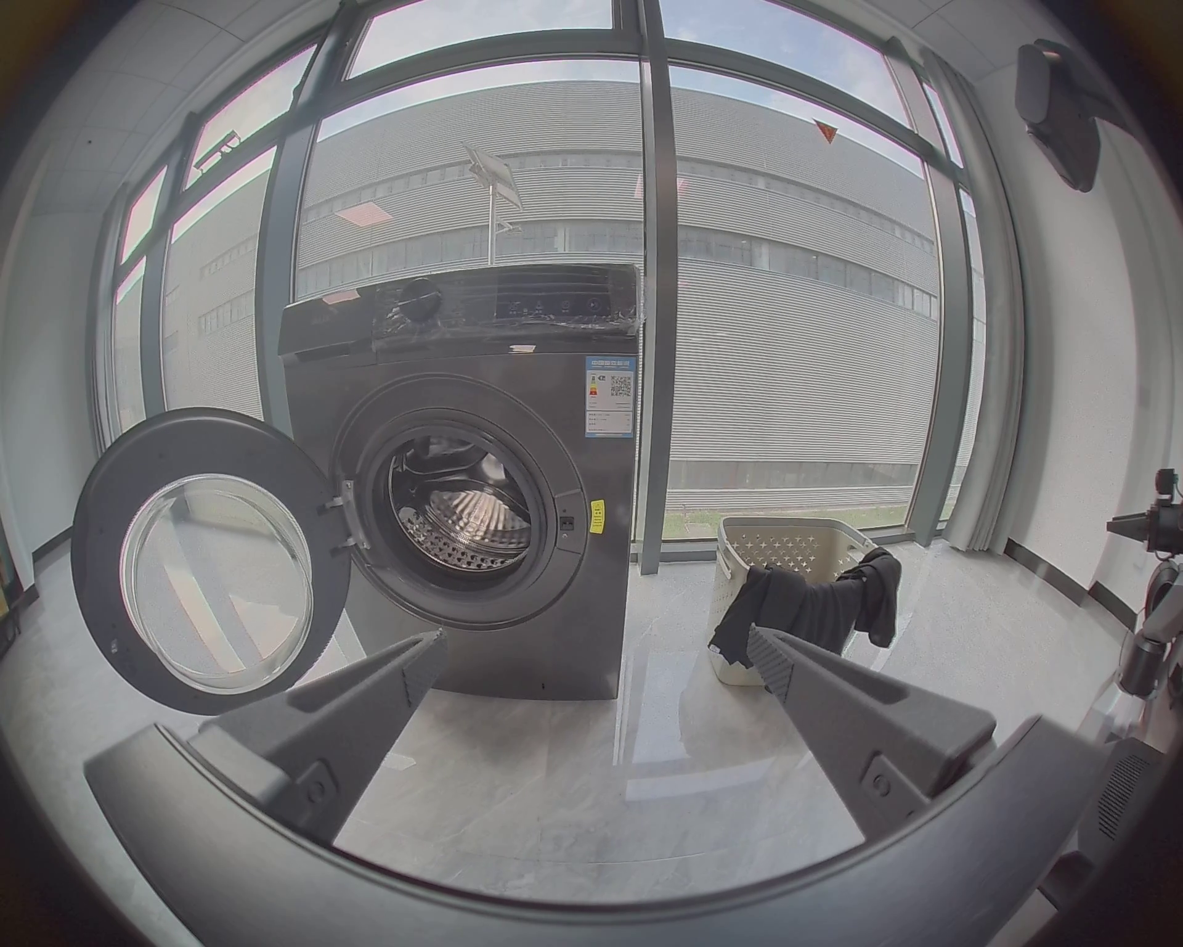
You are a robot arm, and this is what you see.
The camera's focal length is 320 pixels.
Q1. What's the biggest dimension of the blue-and-white label located at (610, 389), in m? No need to be exact.
A1. 0.11

Q2. Compute the norm of the vector from the basket located at (819, 550) to the blue-and-white label located at (610, 389). (in m) No need to be exact.
A2. 0.75

Q3. How about the blue-and-white label located at (610, 389), does it exceed 0.047 metres across? Reply YES or NO.
A3. YES

